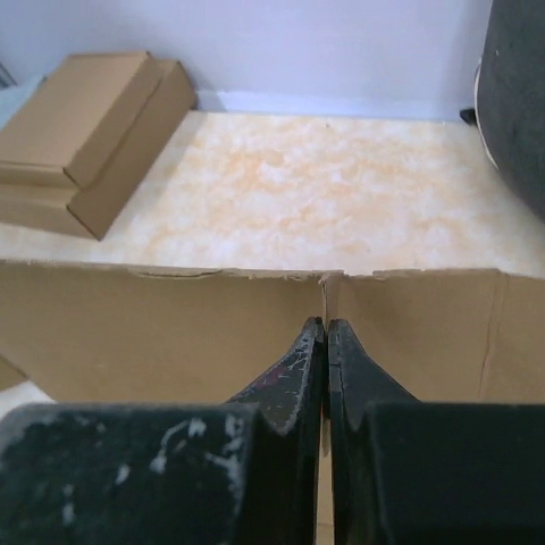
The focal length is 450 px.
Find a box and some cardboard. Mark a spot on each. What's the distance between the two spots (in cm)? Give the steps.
Box: at (66, 181), depth ~ 46.7 cm
Cardboard: at (86, 210), depth ~ 49.3 cm
Difference in the image plane ~ 2.8 cm
Depth difference = 49.3 - 46.7 = 2.6 cm
Straight-line distance = sqrt(difference in the image plane**2 + depth difference**2) = sqrt(2.8**2 + 2.6**2) = 3.8 cm
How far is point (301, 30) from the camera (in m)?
0.52
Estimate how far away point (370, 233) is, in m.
0.46
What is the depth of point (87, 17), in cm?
58.7
